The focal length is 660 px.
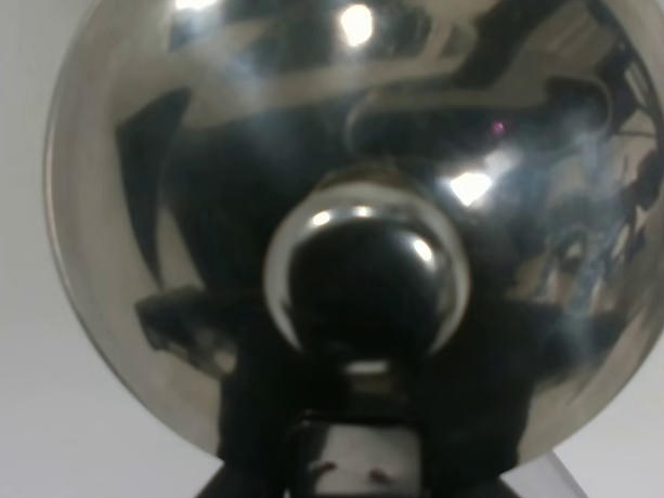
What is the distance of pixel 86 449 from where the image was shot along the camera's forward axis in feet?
1.249

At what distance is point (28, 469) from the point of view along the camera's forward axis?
380 millimetres

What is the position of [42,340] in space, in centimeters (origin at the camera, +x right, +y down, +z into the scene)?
(-16.3, 5.2, 37.3)

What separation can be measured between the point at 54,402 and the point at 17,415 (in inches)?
0.88

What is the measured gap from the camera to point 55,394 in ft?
1.235

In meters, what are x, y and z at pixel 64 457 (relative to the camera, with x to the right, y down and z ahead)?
(-0.153, 0.120, 0.380)

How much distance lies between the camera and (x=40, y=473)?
380 millimetres

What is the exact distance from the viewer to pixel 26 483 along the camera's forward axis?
38.1 cm

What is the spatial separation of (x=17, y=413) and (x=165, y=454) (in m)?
0.086

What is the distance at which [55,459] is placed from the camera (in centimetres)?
38.0

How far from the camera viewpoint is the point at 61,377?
1.231 ft

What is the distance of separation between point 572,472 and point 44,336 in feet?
1.081

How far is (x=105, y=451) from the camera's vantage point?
1.253ft

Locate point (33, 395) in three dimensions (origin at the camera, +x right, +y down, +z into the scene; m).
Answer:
(-0.170, 0.083, 0.377)

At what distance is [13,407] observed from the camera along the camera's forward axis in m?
0.377
